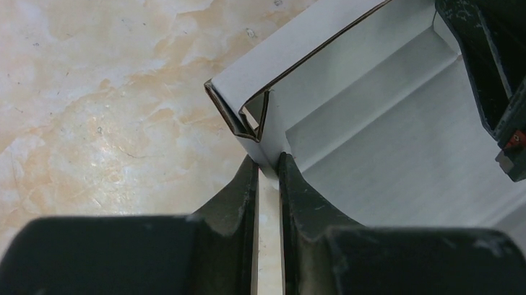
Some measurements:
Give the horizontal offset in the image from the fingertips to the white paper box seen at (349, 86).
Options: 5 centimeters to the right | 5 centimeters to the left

5 centimeters to the right

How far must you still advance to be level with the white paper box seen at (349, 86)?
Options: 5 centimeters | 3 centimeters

5 centimeters

